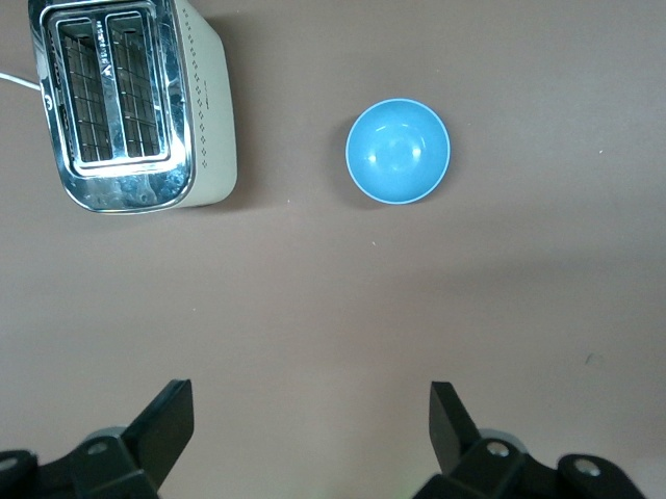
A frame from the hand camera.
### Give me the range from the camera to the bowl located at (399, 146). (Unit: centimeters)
It's about 55.7 centimeters away.

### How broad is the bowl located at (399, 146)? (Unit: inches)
I'd put it at 5.4 inches.

